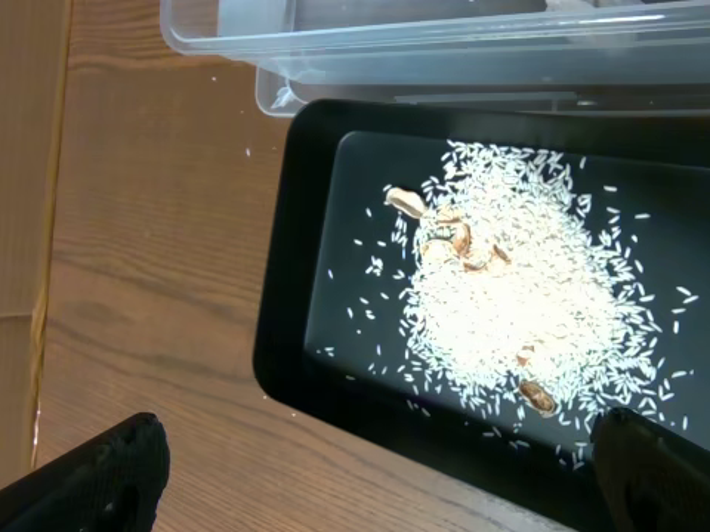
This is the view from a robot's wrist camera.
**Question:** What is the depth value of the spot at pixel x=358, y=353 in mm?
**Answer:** around 318mm

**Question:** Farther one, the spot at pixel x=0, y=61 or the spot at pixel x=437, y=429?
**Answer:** the spot at pixel x=0, y=61

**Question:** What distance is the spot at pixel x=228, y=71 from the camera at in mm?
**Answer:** around 370mm

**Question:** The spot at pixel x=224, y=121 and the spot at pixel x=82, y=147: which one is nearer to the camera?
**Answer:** the spot at pixel x=224, y=121

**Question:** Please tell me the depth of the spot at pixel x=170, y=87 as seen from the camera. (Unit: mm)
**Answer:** around 402mm

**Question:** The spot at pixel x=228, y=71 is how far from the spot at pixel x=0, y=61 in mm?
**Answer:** around 232mm

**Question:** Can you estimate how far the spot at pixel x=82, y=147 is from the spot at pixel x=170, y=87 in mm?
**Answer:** around 128mm

